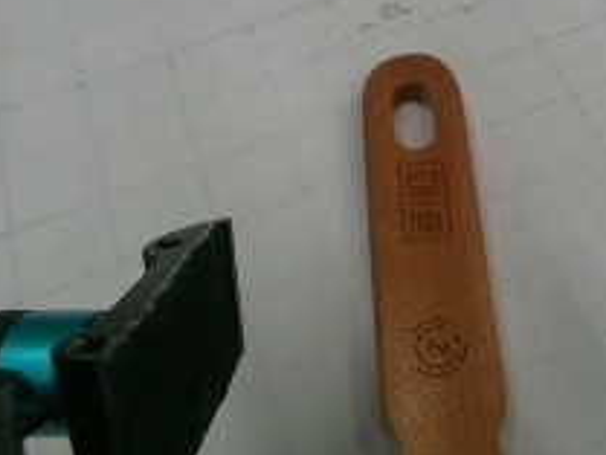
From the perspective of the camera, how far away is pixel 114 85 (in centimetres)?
18.3

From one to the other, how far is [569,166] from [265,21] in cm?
9.5

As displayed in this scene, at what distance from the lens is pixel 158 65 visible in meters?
0.183

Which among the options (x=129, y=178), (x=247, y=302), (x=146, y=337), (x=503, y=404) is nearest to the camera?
(x=146, y=337)

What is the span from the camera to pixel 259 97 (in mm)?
171

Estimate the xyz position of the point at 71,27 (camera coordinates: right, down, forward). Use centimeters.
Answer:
(-6.6, -5.8, 19.6)

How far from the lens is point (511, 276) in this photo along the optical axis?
135 millimetres

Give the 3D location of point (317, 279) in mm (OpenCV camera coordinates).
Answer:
(4, 12, 144)

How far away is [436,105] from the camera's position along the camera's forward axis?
0.152 m

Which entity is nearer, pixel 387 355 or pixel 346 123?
pixel 387 355

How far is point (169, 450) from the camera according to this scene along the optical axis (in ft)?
0.255

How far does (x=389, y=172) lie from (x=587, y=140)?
5.1 centimetres

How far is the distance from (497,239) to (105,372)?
0.098 m

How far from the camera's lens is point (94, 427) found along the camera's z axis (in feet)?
0.221

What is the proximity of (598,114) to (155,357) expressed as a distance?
0.125 m

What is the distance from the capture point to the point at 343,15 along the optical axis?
17.9 cm

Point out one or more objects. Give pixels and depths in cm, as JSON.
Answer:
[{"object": "wooden spatula", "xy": [433, 320], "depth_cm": 12.5}]

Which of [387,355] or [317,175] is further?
[317,175]
